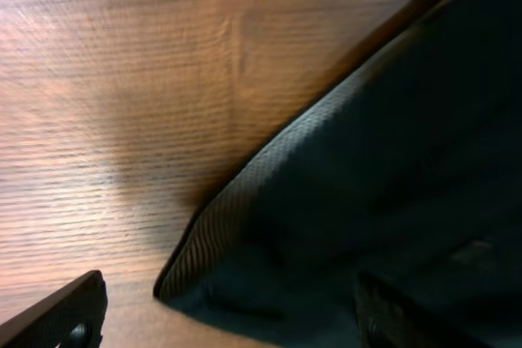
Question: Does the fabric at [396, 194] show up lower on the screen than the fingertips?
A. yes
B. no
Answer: B.

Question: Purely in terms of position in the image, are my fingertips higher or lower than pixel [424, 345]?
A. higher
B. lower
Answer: A.

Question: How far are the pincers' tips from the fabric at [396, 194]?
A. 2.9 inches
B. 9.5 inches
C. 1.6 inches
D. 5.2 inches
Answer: A.

